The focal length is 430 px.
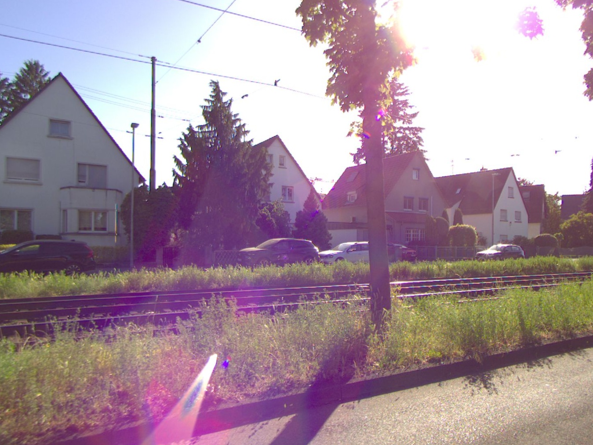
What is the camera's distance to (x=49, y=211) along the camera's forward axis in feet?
85.6

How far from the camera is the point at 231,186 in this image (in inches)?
1042

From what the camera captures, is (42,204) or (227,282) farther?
(42,204)

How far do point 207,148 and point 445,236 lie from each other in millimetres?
22476

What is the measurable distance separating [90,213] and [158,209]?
611 centimetres

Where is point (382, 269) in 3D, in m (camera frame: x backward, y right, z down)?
(-6.22, 1.24, 0.66)

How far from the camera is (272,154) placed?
3394 centimetres

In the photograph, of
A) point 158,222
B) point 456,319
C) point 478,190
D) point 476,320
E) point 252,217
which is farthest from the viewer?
point 478,190

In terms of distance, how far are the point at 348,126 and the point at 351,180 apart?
40222 millimetres

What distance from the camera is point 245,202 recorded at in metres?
25.7

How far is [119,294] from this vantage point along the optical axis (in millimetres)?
10710

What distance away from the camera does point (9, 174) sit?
25.3 metres

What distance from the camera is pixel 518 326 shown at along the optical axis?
5985mm

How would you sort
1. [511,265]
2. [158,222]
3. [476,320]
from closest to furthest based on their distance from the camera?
1. [476,320]
2. [511,265]
3. [158,222]

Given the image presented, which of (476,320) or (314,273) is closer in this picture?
(476,320)

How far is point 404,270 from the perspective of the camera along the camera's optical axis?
1730 cm

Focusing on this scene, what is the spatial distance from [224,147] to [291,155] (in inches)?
323

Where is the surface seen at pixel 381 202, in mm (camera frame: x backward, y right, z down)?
(-6281, 1234, -272)

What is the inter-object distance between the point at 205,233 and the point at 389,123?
22019mm

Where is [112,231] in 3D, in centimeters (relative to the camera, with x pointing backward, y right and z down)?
(-2662, -1127, 50)

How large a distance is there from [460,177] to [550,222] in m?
17.9

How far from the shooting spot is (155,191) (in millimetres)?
23004

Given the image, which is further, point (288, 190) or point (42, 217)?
point (288, 190)
